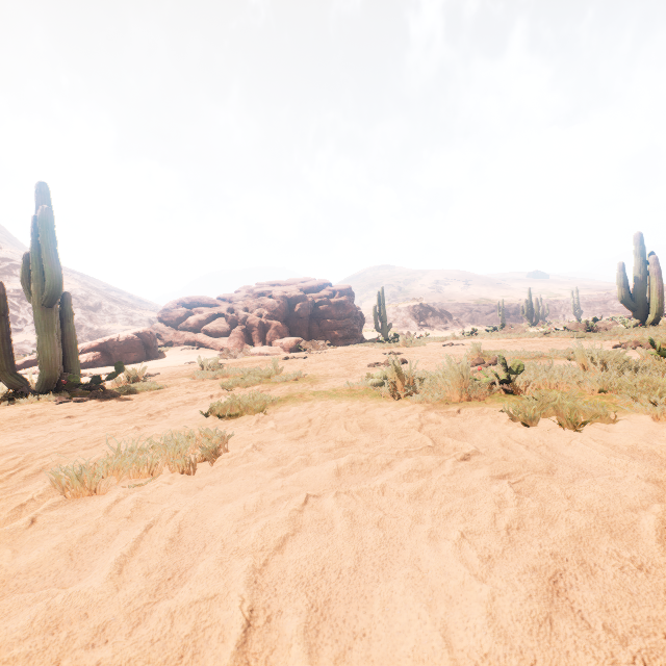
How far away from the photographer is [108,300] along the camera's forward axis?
167ft

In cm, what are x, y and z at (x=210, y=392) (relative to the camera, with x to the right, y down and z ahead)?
(-169, 83, 461)

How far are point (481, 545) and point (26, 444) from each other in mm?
3253

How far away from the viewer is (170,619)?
0.80m

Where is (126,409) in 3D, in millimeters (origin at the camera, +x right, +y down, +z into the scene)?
(-2409, 892, 3883)

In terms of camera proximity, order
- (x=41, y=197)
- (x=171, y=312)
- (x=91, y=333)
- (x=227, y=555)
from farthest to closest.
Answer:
1. (x=91, y=333)
2. (x=171, y=312)
3. (x=41, y=197)
4. (x=227, y=555)

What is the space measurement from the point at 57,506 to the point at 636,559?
212 centimetres

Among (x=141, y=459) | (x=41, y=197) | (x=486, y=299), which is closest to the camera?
(x=141, y=459)

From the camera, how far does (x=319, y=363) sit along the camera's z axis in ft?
25.0

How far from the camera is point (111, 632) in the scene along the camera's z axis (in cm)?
80

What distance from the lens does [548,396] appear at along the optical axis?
2119 millimetres

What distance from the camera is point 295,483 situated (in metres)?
1.52

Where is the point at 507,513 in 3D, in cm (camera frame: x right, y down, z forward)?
(59, 62, 114)

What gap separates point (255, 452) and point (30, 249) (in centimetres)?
610

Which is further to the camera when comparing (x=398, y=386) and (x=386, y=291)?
(x=386, y=291)

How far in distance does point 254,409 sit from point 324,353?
8820mm

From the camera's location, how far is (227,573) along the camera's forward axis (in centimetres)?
93

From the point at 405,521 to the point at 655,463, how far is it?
123 cm

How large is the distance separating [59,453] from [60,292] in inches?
172

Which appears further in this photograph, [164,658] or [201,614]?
[201,614]

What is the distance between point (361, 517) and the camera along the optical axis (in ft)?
3.92

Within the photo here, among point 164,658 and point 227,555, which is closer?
point 164,658

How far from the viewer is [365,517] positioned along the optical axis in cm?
119
